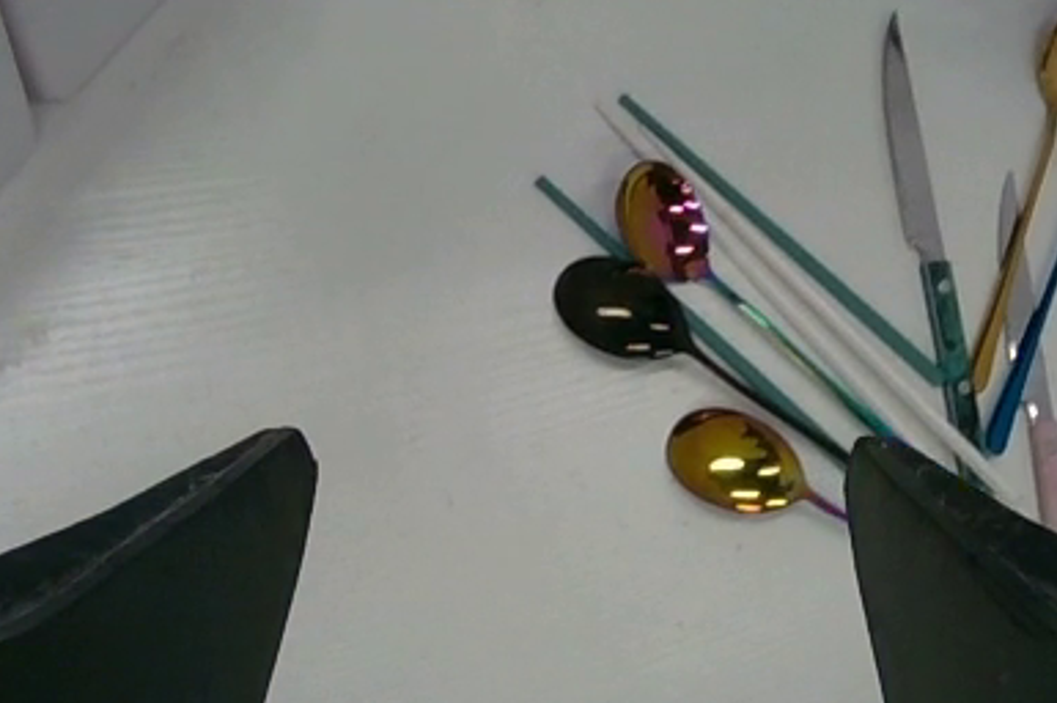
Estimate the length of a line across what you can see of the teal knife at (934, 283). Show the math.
Real span ≈ 17.8 cm
Opposite edges: (884, 53), (969, 437)
Span in pixels = √((969 - 884)² + (437 - 53)²) = 393 px
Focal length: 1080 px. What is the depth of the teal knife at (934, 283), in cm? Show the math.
Distance = focal length × real span / span in pixels = 1080 × 17.8 / 393 = 48.9 cm
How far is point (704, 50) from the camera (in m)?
0.460
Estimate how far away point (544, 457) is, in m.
0.405
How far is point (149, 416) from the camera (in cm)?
35.8
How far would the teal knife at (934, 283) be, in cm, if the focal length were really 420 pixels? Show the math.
Distance = focal length × real span / span in pixels = 420 × 17.8 / 393 = 19.0 cm
